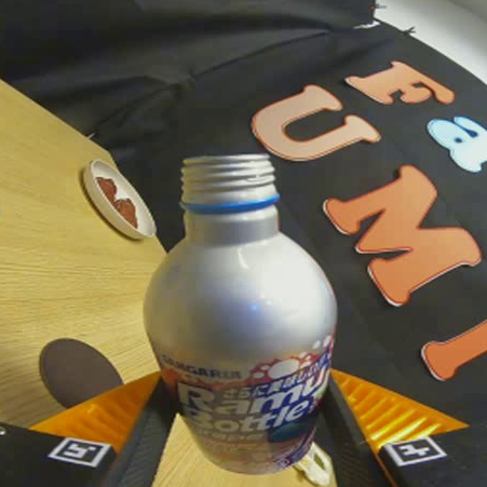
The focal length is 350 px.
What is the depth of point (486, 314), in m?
0.823
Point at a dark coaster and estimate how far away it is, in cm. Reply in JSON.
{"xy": [79, 374], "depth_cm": 24.3}
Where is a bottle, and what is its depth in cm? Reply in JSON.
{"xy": [242, 298], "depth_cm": 9.6}
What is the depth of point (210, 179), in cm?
9.6
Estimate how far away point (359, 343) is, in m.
0.903
